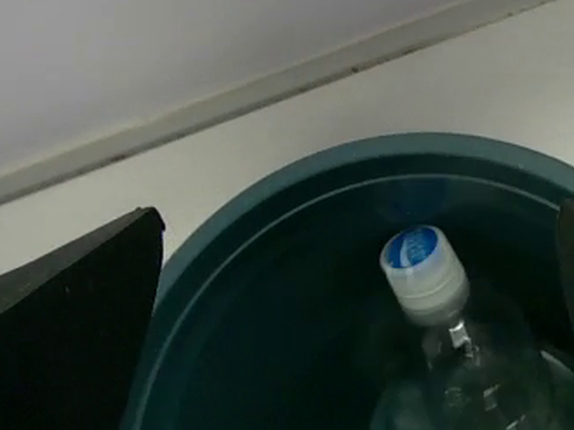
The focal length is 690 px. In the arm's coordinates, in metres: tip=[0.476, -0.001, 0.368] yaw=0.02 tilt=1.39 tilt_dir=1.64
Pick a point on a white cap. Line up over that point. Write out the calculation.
White cap: at (420, 263)
Where the gripper would land: (528, 415)
Offset right in the picture: about -0.019 m
Offset up in the picture: about 0.037 m
Picture right, in the arm's axes = (cos(yaw), sin(yaw)) = (cos(0.02), sin(0.02)) = (1.000, 0.020)
Picture up, in the arm's axes = (-sin(yaw), cos(yaw)) = (-0.020, 1.000)
Move = offset right * picture right + offset up * picture up = -0.019 * (1.000, 0.020) + 0.037 * (-0.020, 1.000) = (-0.020, 0.037) m
New position = tip + move = (0.476, -0.001) + (-0.020, 0.037) = (0.456, 0.036) m
Length of the move = sqrt((-0.020)^2 + 0.037^2) = 0.042 m
Lined up already (within 0.02 m)? 0.042 >= 0.02, so no
